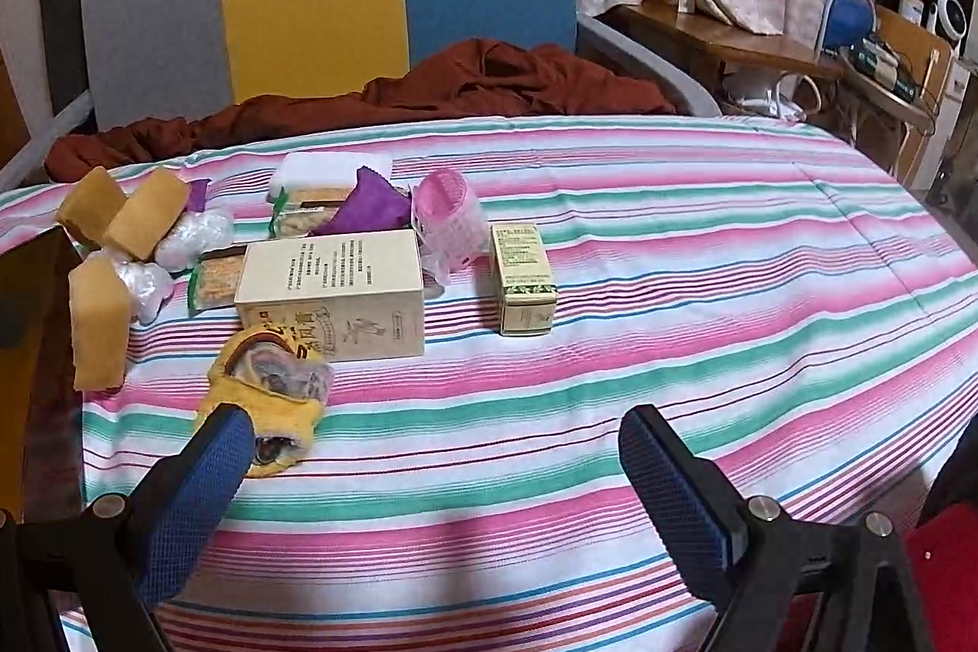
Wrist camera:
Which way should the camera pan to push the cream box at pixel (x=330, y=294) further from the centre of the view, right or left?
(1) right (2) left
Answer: 1
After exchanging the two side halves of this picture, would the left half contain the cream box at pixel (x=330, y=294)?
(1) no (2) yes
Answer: 1
